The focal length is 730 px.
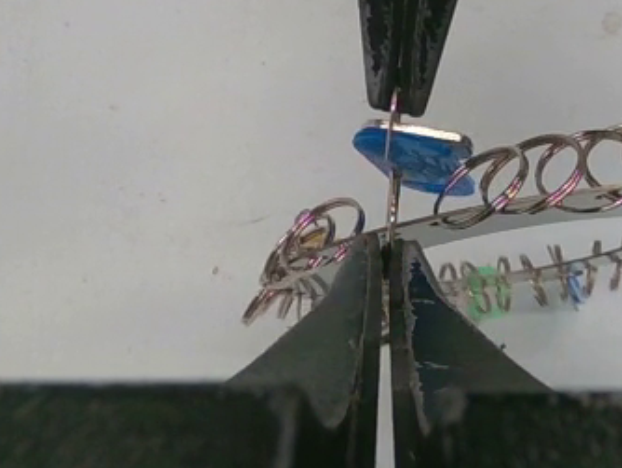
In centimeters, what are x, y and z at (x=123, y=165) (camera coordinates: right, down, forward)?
(-11.5, -4.4, 46.6)

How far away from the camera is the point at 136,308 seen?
1.450ft

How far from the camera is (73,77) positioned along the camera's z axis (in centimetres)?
49.7

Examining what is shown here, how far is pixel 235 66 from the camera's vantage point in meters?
0.449

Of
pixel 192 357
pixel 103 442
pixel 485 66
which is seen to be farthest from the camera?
pixel 192 357

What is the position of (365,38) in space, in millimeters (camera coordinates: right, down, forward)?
(10, -37, 136)

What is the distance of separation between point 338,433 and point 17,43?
539 millimetres

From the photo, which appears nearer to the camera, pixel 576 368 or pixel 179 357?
pixel 576 368

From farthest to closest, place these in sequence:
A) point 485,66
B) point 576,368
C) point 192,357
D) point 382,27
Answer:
point 192,357, point 485,66, point 576,368, point 382,27

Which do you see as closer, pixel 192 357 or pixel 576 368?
pixel 576 368

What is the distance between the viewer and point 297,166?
16.55 inches

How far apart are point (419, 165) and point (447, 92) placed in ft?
0.811

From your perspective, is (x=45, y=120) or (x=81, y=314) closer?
(x=81, y=314)

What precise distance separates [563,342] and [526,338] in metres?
0.018

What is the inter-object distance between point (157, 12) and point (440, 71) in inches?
7.88

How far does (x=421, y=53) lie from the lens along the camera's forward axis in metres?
0.136

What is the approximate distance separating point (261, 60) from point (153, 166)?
0.305 ft

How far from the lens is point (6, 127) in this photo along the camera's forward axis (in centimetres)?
51.0

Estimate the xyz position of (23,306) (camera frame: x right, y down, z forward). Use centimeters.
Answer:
(-17.5, 4.3, 47.4)

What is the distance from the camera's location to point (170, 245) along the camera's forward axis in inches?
17.41

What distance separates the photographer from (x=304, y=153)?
42.0 centimetres

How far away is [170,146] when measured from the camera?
456mm

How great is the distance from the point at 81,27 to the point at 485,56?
0.918 ft
